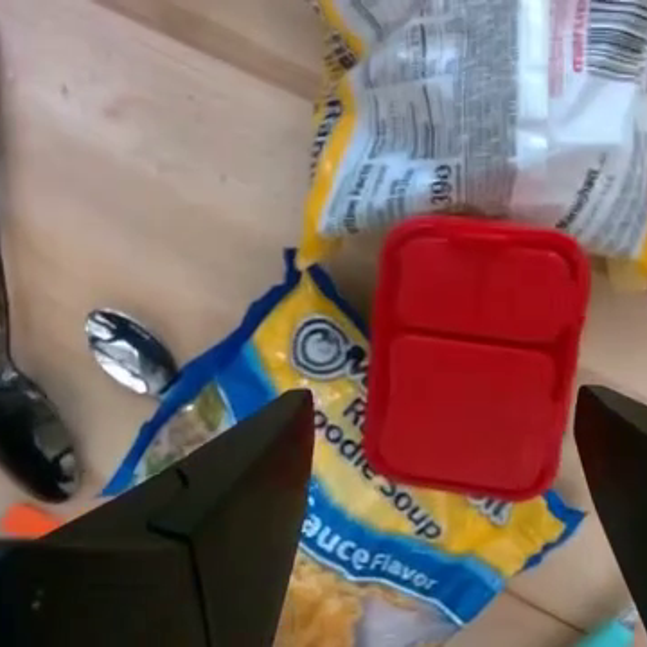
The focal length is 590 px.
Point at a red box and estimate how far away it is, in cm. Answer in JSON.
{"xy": [478, 353], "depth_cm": 13.4}
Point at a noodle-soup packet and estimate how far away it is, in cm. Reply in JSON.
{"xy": [351, 495], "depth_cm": 19.1}
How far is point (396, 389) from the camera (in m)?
0.138
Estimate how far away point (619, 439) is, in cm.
9.7
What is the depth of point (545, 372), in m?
0.133
